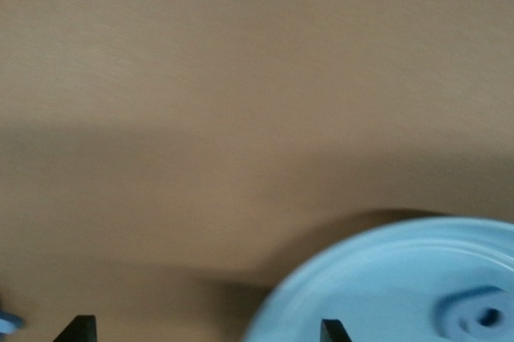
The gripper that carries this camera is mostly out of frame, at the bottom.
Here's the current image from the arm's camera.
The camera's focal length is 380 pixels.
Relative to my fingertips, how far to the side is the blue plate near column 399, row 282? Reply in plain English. To line the gripper up with the blue plate near column 399, row 282, it needs to move 3.7 inches to the right.
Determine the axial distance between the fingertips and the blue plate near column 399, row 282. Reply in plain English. The approach depth from the fingertips to the blue plate near column 399, row 282 is about 1.1 inches.
